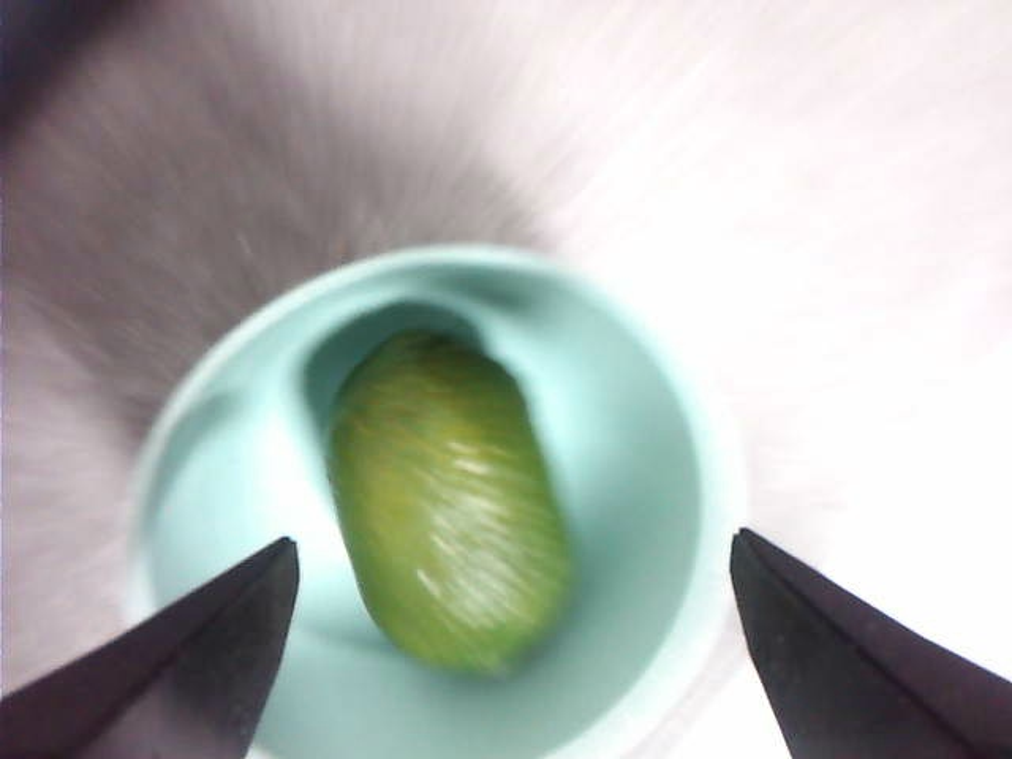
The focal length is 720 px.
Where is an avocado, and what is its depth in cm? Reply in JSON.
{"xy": [448, 509], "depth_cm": 14.7}
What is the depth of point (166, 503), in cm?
14.4
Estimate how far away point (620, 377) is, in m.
0.164
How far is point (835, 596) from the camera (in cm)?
9.6
